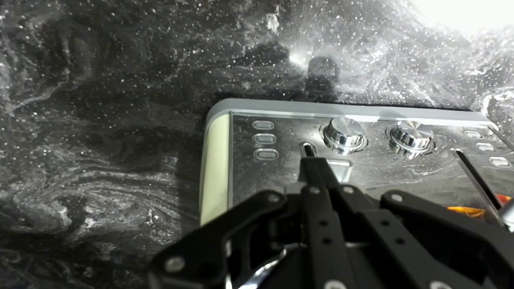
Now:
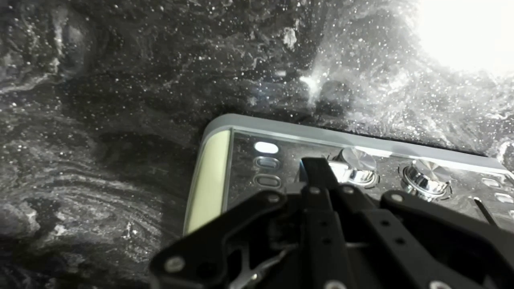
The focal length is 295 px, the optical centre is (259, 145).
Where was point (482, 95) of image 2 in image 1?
[459, 54]
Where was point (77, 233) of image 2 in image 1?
[105, 224]
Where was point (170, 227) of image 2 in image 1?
[187, 209]
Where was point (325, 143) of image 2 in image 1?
[316, 115]
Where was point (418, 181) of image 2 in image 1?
[406, 141]
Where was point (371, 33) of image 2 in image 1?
[347, 10]
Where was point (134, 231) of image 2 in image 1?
[155, 216]
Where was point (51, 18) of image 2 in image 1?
[57, 32]
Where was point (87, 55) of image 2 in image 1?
[93, 61]
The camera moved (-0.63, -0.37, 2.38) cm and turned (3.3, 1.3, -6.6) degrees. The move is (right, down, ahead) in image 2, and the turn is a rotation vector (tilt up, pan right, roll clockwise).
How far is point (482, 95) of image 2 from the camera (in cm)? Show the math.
Same point in image 1: (459, 54)
Lens distortion: small
Without the rotation = (459, 54) rotated by (-3.3, -1.3, 6.6) degrees = (455, 96)
Disparity in x = 455 − 482 = -27 px
Pixels from centre = 455 − 259 = 196 px
Depth = (focal length × move right − pixels from centre × move ahead) / disparity = (295 × (-0.63) − 196 × 2.38) / (-27) = (-185.85 − 466.48) / (-27) = -652.33 / (-27) = 24.2 cm
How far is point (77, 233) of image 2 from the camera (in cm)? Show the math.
Same point in image 1: (105, 224)
Lens distortion: small
Without the rotation = (105, 224) rotated by (-3.3, -1.3, 6.6) degrees = (85, 224)
Disparity in y = 224 − 233 = -9 px, too small to triangulate
Estimated depth ≈ 31.2 cm
